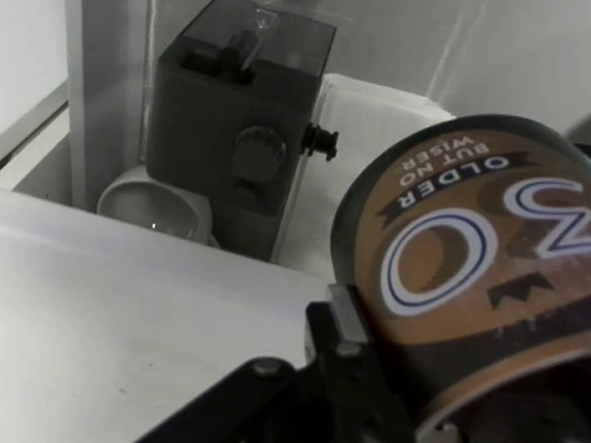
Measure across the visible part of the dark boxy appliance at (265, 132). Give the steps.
Real size ≈ 10.5 cm
Edges: (153, 99), (334, 153)
Apparent size = √((334 − 153)² + (153 − 99)²) = 189 px
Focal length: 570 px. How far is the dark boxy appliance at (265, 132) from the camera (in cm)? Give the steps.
Depth = focal length × real size / apparent size = 570 × 10.5 / 189 = 31.7 cm
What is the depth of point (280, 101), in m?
0.297
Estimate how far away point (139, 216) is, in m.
0.491
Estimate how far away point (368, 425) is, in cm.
9.2
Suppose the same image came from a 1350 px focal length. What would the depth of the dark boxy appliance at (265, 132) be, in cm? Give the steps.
Depth = focal length × real size / apparent size = 1350 × 10.5 / 189 = 75.0 cm
